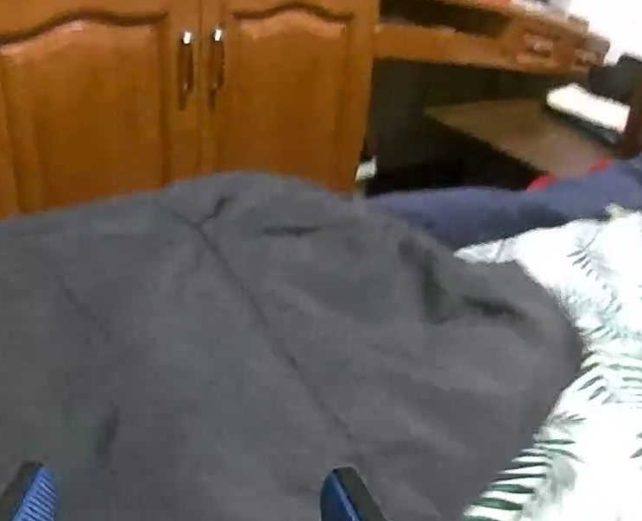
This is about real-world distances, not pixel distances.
The straight-line distance between the spot at (156, 29) and the spot at (58, 75) is 163 mm.
The camera depth at the spot at (58, 75) is 666 mm.
Relative to the camera, the spot at (156, 29) sits at a depth of 727 mm.
Measured from the camera, the spot at (557, 94) is 1428 mm away.
The spot at (569, 254) sits 522 mm from the camera.
Behind the spot at (384, 247), at a greater camera distance, sits the spot at (211, 84), by 545 mm.
The distance between the camera and the spot at (127, 76) comes out to 736 mm.
